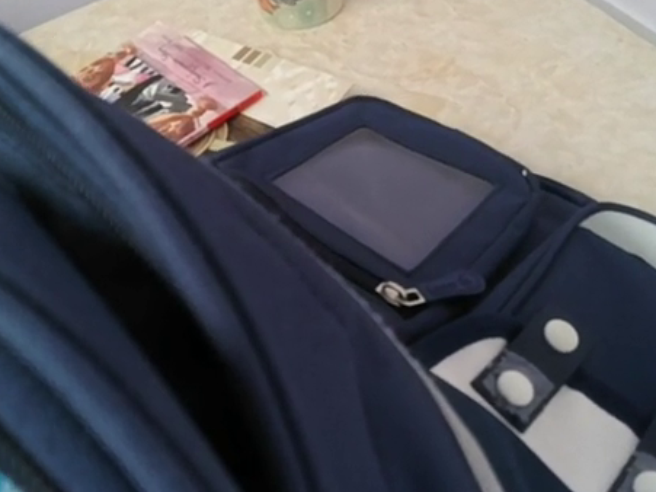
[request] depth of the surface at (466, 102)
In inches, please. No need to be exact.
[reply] about 21 in
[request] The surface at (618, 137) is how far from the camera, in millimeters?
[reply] about 489 mm
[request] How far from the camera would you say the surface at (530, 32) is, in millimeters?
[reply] about 576 mm
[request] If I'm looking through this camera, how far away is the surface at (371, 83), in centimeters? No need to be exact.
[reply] about 56 cm
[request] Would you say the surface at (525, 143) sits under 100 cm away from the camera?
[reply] yes
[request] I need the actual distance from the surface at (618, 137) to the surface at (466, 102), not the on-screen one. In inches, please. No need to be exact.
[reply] about 4 in
